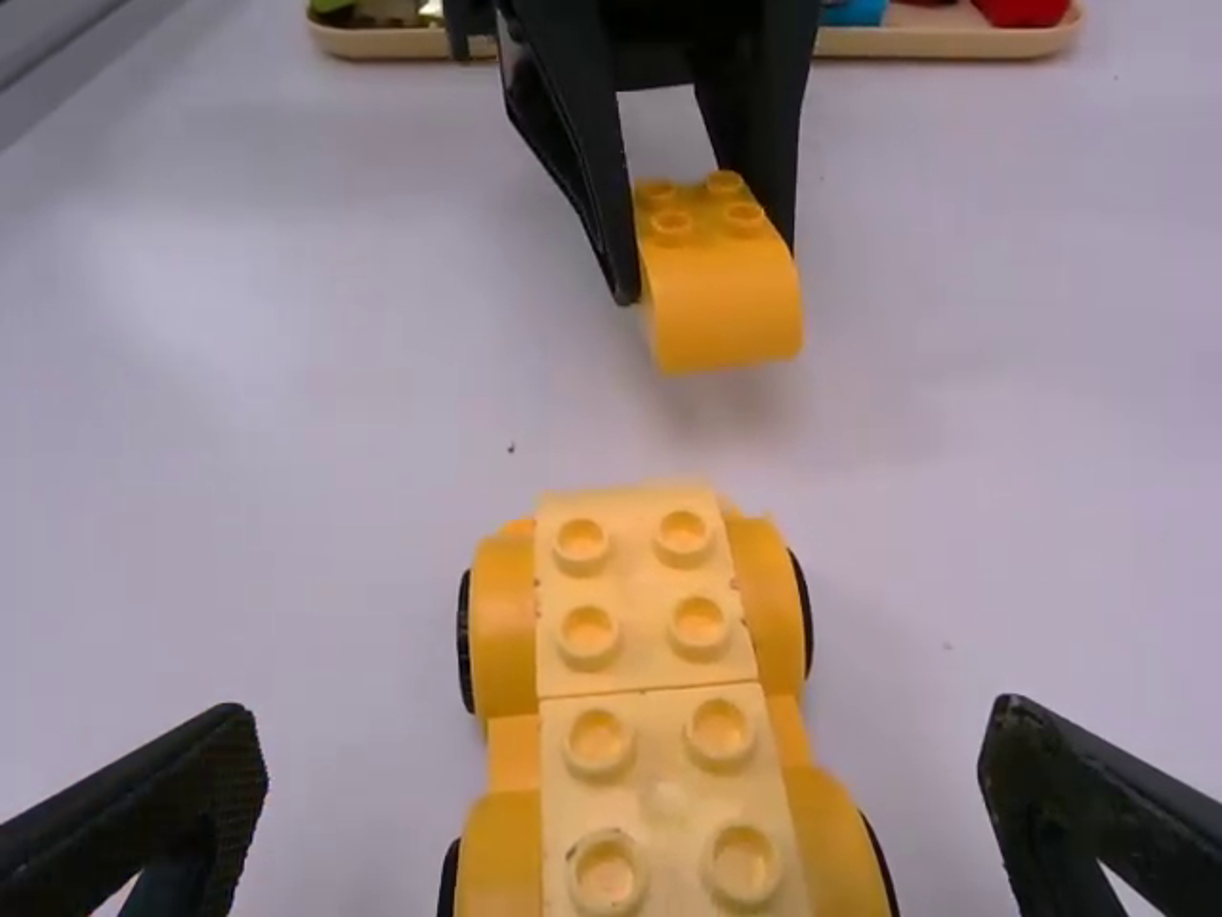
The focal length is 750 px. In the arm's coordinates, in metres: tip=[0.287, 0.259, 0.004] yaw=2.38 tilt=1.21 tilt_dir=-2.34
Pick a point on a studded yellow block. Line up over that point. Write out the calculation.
Studded yellow block: at (718, 272)
Where the gripper would land: (618, 755)
Offset right in the image ≈ 0.021 m
Offset up in the image ≈ 0.099 m
Image right, in the arm's axes = (cos(yaw), sin(yaw)) = (cos(2.38), sin(2.38)) = (-0.724, 0.690)
Image up, in the arm's axes = (-sin(yaw), cos(yaw)) = (-0.690, -0.724)
Move = offset right × image right + offset up × image up = 0.021 × (-0.724, 0.690) + 0.099 × (-0.690, -0.724) = (-0.084, -0.057) m
Target = tip + move = (0.287, 0.259) + (-0.084, -0.057) = (0.203, 0.202) m
Length of the move = √((-0.084)² + (-0.057)²) = 0.102 m
Lined up before moving (within 0.02 m)? 0.102 ≥ 0.02, so no
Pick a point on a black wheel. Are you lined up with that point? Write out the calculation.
Black wheel: at (464, 587)
Where the gripper would land: (618, 755)
Offset right in the image ≈ -0.027 m
Offset up in the image ≈ 0.035 m
Image right, in the arm's axes = (cos(yaw), sin(yaw)) = (cos(2.38), sin(2.38)) = (-0.724, 0.690)
Image up, in the arm's axes = (-sin(yaw), cos(yaw)) = (-0.690, -0.724)
Move = offset right × image right + offset up × image up = -0.027 × (-0.724, 0.690) + 0.035 × (-0.690, -0.724) = (-0.005, -0.044) m
Target = tip + move = (0.287, 0.259) + (-0.005, -0.044) = (0.282, 0.215) m
Length of the move = √((-0.005)² + (-0.044)²) = 0.044 m
Lined up (within 0.02 m)? 0.044 ≥ 0.02, so no
